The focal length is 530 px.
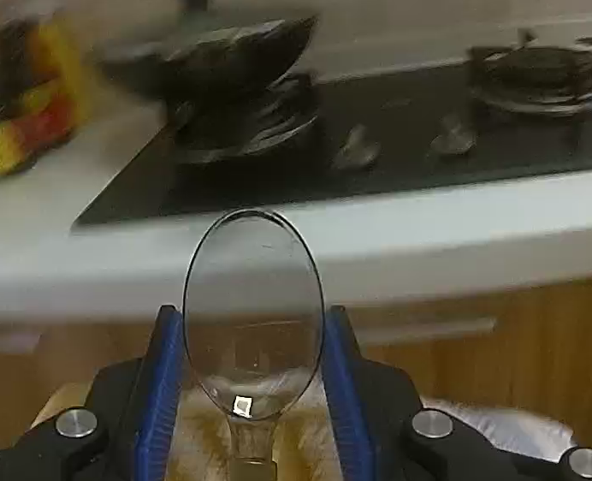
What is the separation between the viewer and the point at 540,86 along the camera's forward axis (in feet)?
1.921

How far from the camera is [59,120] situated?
861 mm

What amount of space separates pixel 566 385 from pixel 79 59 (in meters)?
1.008

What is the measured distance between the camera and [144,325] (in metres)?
0.507

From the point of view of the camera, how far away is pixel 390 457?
80 millimetres

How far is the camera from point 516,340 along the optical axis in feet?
1.523

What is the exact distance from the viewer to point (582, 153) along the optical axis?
1.522ft

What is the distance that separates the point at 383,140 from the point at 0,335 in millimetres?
507

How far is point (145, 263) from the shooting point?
464 mm

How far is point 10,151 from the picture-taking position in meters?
0.749

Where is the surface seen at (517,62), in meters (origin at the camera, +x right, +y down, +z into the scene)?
(0.286, -0.220, 0.604)

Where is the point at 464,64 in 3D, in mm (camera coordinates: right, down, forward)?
(275, -276, 782)

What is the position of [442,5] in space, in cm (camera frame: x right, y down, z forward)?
(26.4, -40.5, 83.5)

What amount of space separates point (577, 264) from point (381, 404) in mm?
373

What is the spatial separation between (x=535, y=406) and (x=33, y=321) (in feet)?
1.818

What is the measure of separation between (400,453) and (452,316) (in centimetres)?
38.9

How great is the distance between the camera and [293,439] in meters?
0.253

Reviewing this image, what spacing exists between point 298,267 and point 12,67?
2.826 ft

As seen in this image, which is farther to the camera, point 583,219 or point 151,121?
point 151,121

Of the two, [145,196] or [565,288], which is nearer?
[565,288]

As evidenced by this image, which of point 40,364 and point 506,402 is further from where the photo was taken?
point 40,364

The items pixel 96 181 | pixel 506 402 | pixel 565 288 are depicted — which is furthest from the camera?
pixel 96 181

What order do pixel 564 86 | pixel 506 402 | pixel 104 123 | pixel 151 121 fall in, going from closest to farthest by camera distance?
1. pixel 506 402
2. pixel 564 86
3. pixel 151 121
4. pixel 104 123
